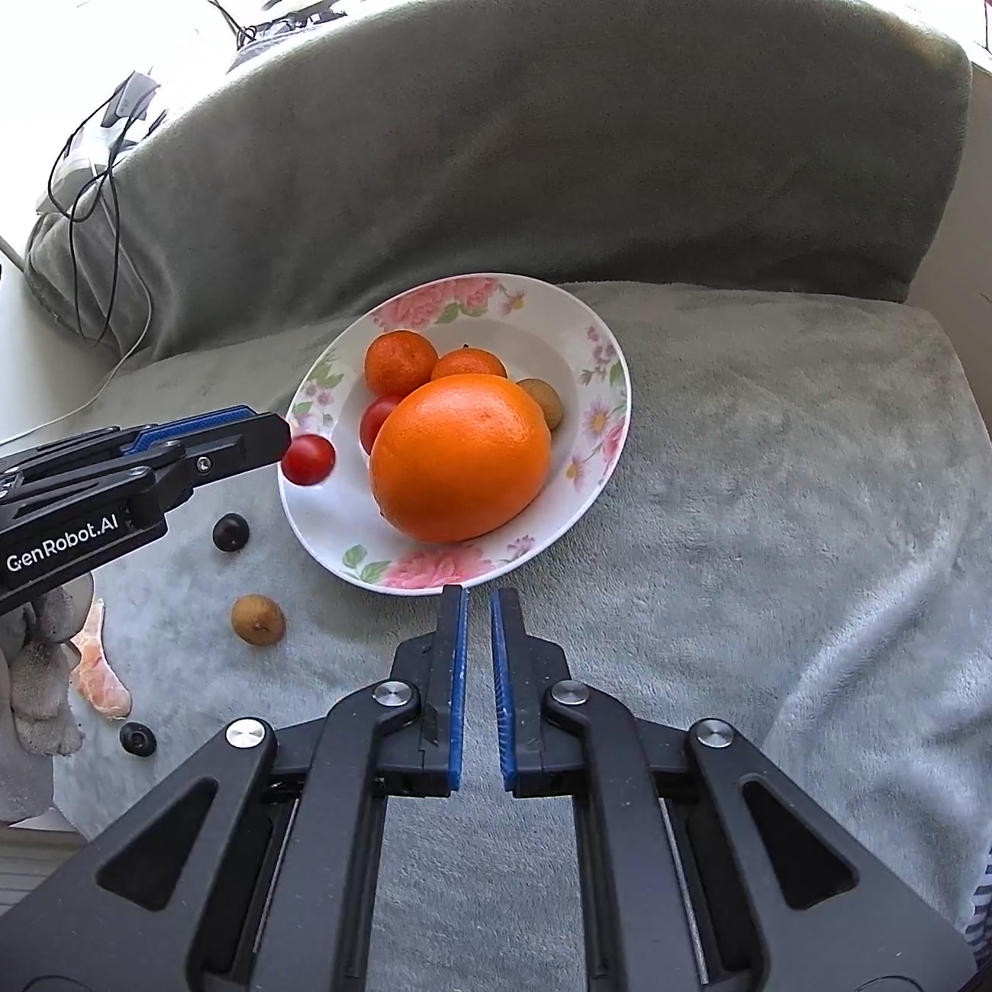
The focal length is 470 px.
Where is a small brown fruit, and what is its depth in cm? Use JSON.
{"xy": [259, 621], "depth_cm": 20.6}
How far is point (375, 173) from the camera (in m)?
0.235
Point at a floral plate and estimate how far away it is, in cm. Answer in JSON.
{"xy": [535, 325], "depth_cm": 23.5}
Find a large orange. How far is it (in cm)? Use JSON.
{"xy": [458, 463], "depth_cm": 16.5}
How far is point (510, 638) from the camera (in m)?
0.100
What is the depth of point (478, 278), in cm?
24.7
